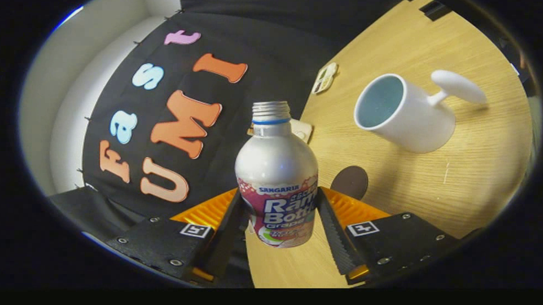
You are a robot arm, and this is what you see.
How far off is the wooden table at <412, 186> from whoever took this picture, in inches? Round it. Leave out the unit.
5
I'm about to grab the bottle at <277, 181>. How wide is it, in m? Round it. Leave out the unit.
0.05
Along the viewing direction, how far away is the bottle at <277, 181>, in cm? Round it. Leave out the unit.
10
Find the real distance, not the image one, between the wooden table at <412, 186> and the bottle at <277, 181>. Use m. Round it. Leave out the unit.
0.15
